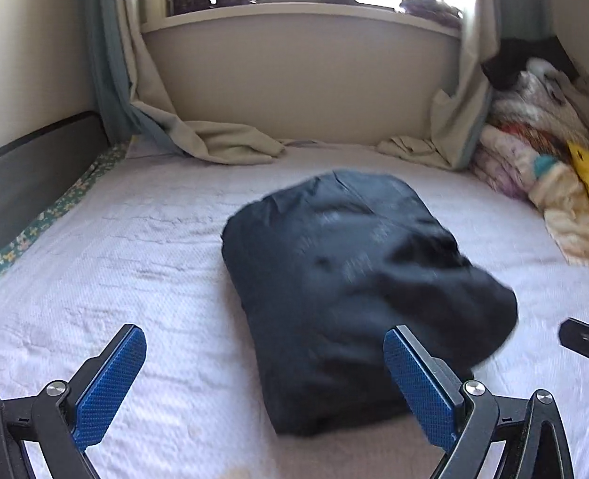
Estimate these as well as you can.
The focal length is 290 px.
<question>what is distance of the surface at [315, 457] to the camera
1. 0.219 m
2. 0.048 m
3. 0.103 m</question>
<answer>1</answer>
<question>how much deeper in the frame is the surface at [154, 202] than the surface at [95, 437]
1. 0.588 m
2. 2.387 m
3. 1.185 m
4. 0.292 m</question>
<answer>1</answer>
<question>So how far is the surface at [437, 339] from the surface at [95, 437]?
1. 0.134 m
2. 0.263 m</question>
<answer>2</answer>
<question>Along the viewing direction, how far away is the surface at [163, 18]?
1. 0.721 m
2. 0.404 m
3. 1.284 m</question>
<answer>1</answer>
